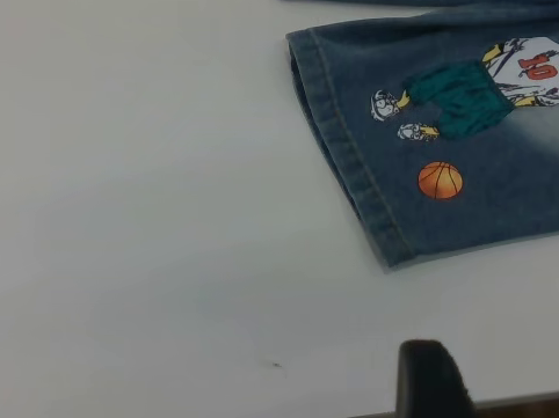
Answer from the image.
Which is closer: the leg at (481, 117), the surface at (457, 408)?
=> the surface at (457, 408)
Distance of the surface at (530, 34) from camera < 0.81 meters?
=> yep
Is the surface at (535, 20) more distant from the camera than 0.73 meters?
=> nope
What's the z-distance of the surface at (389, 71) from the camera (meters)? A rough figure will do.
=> 0.40 meters
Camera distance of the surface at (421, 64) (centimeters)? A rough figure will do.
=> 41 centimeters
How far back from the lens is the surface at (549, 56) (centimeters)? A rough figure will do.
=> 40 centimeters
